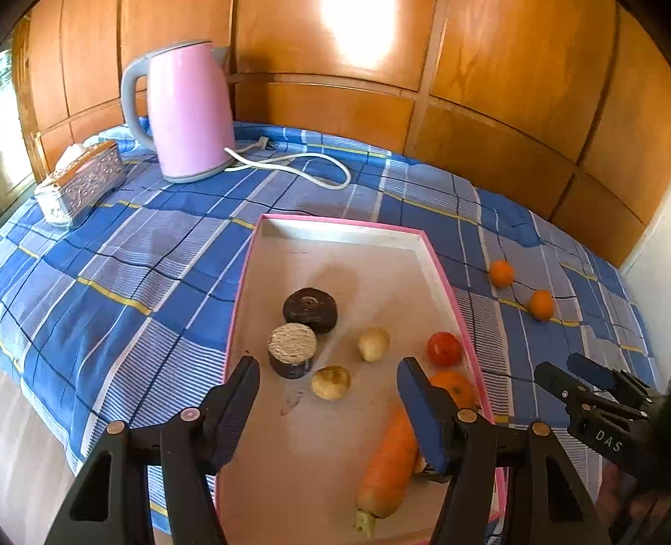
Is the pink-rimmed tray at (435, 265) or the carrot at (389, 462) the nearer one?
the carrot

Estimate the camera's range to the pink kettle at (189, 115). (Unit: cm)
31.4 cm

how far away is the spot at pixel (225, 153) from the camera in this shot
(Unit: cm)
39.6 cm

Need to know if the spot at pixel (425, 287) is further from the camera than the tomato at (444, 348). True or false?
true

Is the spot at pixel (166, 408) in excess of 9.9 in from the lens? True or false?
false

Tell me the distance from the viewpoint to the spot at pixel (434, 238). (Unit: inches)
13.8 in

